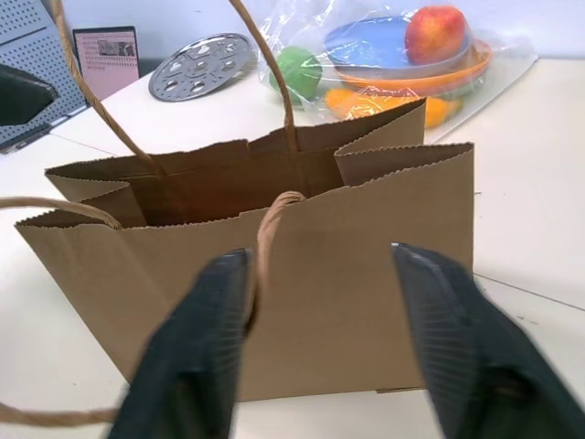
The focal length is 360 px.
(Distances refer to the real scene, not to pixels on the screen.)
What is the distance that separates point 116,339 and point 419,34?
45.8 cm

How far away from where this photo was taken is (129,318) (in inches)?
7.47

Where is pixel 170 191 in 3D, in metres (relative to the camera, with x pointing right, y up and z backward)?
(-0.068, 0.016, -0.210)

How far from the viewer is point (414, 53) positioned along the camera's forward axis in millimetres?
443

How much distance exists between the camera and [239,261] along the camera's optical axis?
9.2 cm

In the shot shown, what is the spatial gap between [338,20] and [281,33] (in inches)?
3.54

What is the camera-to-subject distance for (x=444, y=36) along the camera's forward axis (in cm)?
43.0

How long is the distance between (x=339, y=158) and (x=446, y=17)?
1.289 ft

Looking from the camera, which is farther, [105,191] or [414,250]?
[105,191]

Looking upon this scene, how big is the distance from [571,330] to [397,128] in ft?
0.59

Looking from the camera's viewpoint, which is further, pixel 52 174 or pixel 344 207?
pixel 52 174

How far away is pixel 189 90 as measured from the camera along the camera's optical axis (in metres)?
0.67

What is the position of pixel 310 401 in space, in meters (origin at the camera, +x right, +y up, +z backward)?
(0.015, -0.117, -0.230)

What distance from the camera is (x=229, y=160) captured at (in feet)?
0.65

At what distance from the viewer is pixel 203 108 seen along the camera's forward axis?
60.5 centimetres

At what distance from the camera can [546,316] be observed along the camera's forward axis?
0.769 feet

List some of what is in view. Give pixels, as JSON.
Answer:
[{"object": "bag wall", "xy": [366, 275]}]

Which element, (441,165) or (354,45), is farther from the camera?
(354,45)
